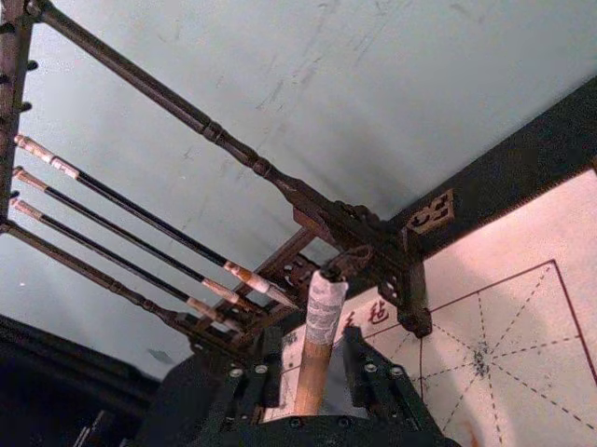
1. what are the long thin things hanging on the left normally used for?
they're brushes, normally used for calligraphy or ink painting.
2. What depth would a depth sensor at the camera report for the surface at x=237, y=318? No need to be exact. Don't use digits.
Thirty-nine centimetres
3. Is the handle located at x=317, y=318 more distant from the camera than 9.8 centimetres? Reply YES or NO.
YES
4. Estimate the distance that separates the surface at x=274, y=79 and the handle located at x=317, y=318. No need to be exact. Don't use digits.
Twenty-five centimetres
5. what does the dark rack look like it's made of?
it looks like it's made of dark carved wood.
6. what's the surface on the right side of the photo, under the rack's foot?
a pale calligraphy mat with grid lines
